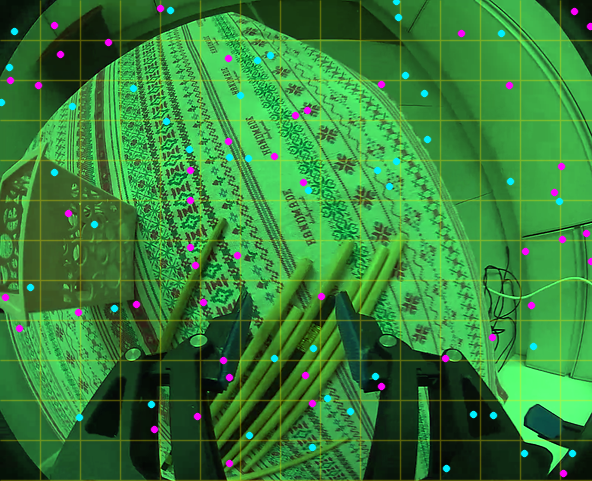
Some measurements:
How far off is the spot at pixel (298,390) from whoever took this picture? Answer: In camera coordinates, the spot at pixel (298,390) has a depth of 5.2 in.
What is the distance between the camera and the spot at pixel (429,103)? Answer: From the viewpoint of this photo, the spot at pixel (429,103) is 19.6 in away.
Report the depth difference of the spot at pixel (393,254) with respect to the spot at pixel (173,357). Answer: Behind the spot at pixel (173,357), at a greater camera distance, sits the spot at pixel (393,254), by 3.4 in.
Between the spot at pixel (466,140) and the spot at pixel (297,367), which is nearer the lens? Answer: From the camera's viewpoint, the closer of the spot at pixel (297,367) and the spot at pixel (466,140) is the spot at pixel (297,367).
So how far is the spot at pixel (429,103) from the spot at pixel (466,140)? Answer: A straight line from the spot at pixel (429,103) to the spot at pixel (466,140) would be 6.1 in long.
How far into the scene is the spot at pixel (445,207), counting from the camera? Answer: Measured from the camera, the spot at pixel (445,207) is 6.5 in away.
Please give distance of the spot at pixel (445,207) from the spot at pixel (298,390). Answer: The estimated distance from the spot at pixel (298,390) to the spot at pixel (445,207) is 7.3 in.
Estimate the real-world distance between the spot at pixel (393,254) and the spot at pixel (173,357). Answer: A string stretched from the spot at pixel (393,254) to the spot at pixel (173,357) would measure 5.7 in.
